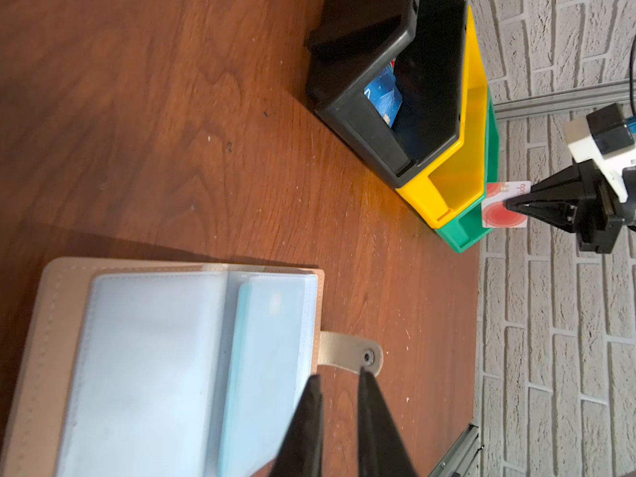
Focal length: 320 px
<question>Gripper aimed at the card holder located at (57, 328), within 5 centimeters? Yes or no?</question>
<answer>No.</answer>
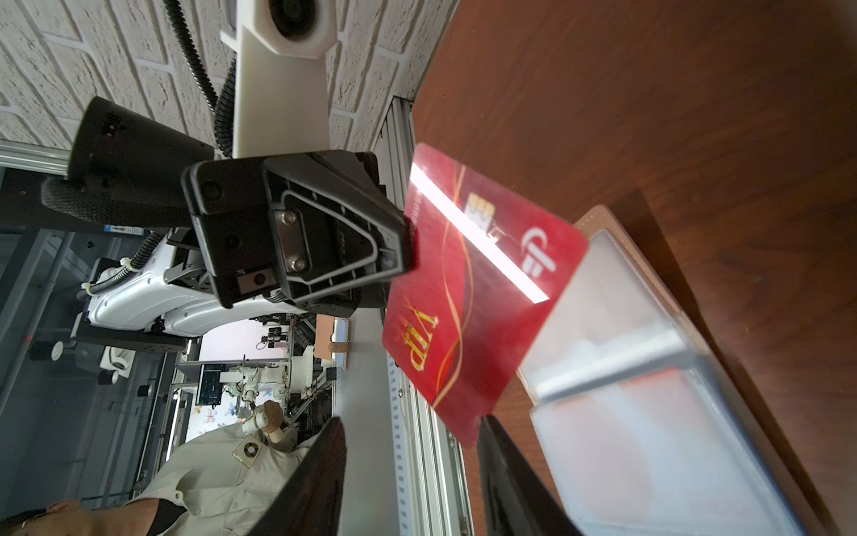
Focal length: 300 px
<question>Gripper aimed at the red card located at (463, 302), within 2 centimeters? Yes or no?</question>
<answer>No.</answer>
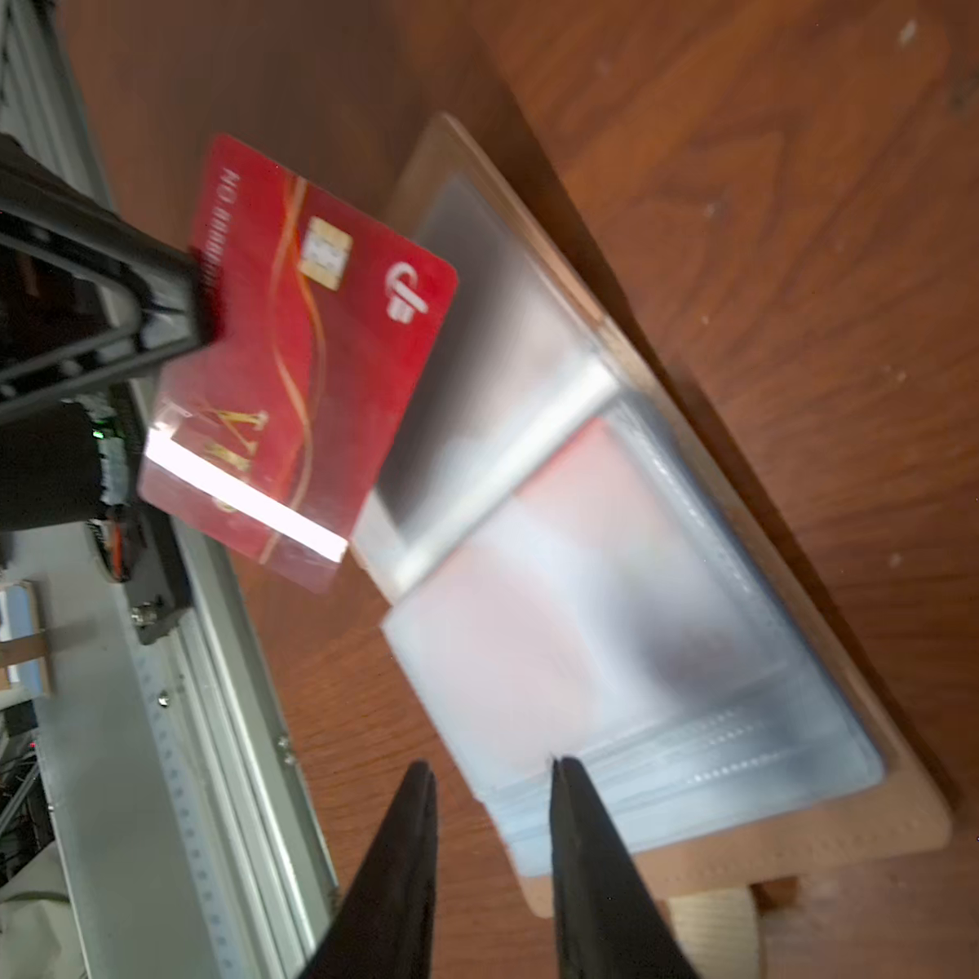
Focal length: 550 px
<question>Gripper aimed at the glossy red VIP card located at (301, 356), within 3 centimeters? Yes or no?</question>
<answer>No.</answer>
